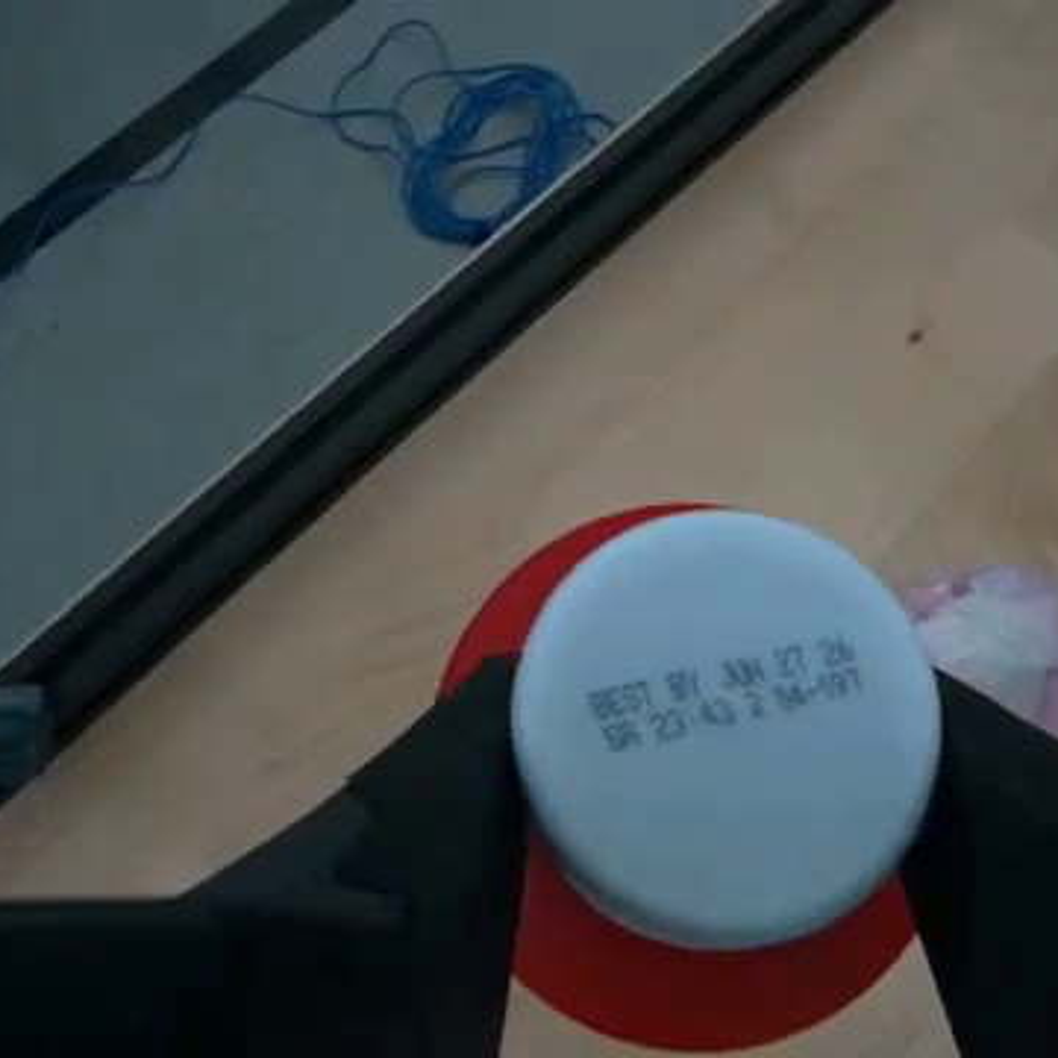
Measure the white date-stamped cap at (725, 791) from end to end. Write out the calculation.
Physical size: about 3.7 cm
Opposite edges: (725, 512), (725, 947)
Size in pixels = 947 - 512 = 435 px
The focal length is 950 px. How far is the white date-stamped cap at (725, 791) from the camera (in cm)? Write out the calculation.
Distance = focal length * physical size / size in pixels = 950 * 3.7 / 435 = 8.1 cm
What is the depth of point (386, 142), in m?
1.35
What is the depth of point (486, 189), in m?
1.33
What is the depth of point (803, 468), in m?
0.28
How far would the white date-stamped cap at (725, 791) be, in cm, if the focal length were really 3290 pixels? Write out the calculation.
Distance = focal length * physical size / size in pixels = 3290 * 3.7 / 435 = 28.0 cm
